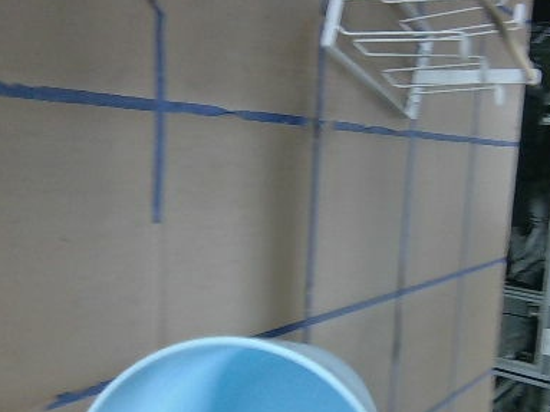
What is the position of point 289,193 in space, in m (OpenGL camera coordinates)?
(0.016, 0.014, -0.748)

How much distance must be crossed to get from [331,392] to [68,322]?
379 mm

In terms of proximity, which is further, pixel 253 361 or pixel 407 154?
pixel 407 154

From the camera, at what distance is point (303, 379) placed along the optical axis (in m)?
0.215

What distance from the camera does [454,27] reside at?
40.44 inches

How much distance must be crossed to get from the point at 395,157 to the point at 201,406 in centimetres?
75.8

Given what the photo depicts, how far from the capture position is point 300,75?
73.9cm

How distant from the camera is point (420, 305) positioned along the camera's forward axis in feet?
3.436

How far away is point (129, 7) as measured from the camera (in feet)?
1.832

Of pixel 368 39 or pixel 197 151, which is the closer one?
pixel 197 151

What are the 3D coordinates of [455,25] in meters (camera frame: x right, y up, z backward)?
(0.281, 0.282, -1.028)

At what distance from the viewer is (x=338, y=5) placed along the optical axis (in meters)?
0.771

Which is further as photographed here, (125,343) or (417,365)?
(417,365)

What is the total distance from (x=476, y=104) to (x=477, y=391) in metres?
0.590

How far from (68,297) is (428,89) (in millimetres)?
630

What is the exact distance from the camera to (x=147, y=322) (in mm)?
605

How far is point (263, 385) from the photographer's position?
21.6 centimetres

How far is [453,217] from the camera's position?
43.71 inches

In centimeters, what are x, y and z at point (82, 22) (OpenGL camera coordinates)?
(-14.3, 13.7, -52.6)

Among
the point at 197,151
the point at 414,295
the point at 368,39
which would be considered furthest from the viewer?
the point at 414,295

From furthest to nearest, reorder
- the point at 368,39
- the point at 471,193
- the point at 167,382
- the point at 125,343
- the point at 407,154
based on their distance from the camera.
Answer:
the point at 471,193, the point at 407,154, the point at 368,39, the point at 125,343, the point at 167,382

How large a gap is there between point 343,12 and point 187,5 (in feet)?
0.814

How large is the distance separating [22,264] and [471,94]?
2.714 ft
